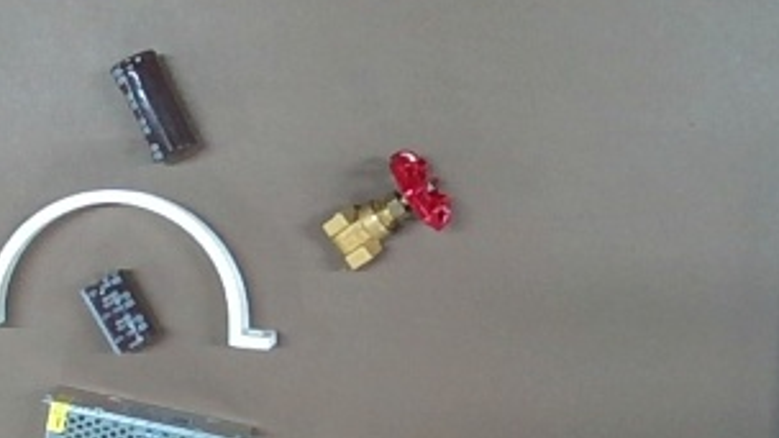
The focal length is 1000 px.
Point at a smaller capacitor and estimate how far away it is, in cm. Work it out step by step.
Location: (142, 80)
Opposite edges: (132, 58), (180, 157)
Span in the image = √((180 - 132)² + (157 - 58)²) = 110 px
True span ≈ 6.4 cm
Depth = focal length × true span / span in the image = 1000 × 6.4 / 110 = 58.2 cm
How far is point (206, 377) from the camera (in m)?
0.644
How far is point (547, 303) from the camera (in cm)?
62.7
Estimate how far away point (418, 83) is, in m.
0.604
